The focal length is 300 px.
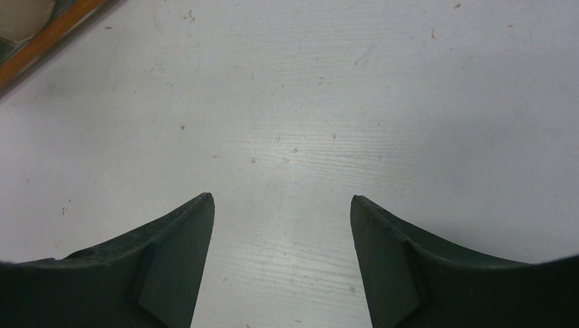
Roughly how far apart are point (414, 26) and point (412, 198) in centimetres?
14.6

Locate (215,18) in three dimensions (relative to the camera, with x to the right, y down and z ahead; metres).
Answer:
(-0.078, -0.158, 0.321)

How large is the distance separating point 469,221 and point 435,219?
23 mm

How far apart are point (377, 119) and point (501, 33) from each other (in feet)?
0.372

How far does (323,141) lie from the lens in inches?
10.55

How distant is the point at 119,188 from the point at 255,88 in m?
0.200

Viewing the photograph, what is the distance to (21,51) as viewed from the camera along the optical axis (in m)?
0.392

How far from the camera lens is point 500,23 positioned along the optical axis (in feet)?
0.753

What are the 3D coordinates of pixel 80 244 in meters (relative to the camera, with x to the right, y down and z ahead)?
(-0.251, 0.099, 0.355)

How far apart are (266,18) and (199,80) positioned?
3.79 inches

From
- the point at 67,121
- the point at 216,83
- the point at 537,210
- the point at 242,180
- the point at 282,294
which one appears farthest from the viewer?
the point at 67,121

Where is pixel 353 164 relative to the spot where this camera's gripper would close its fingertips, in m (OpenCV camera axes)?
(0.060, -0.018, 0.108)

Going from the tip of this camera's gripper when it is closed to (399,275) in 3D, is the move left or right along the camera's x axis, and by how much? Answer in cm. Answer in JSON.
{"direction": "right", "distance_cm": 3.6}

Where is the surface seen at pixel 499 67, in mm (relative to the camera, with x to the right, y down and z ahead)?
(165, -75, 227)

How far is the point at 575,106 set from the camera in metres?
0.209

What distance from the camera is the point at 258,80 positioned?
0.296 metres

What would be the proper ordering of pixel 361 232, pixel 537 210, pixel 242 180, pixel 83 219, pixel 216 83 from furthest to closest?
pixel 83 219 > pixel 216 83 > pixel 242 180 > pixel 537 210 > pixel 361 232

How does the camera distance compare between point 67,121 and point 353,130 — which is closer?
point 353,130

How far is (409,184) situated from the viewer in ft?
0.789

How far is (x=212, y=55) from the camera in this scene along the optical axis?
318mm

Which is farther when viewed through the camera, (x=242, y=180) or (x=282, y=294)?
(x=242, y=180)

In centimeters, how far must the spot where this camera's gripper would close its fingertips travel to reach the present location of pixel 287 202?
12.5

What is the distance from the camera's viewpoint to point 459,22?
240 millimetres

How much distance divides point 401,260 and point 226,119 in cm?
25.0

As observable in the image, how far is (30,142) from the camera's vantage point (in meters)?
0.405

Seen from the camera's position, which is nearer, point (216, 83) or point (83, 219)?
point (216, 83)

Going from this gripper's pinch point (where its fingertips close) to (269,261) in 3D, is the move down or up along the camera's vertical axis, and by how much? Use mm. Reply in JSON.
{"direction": "down", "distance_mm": 72}
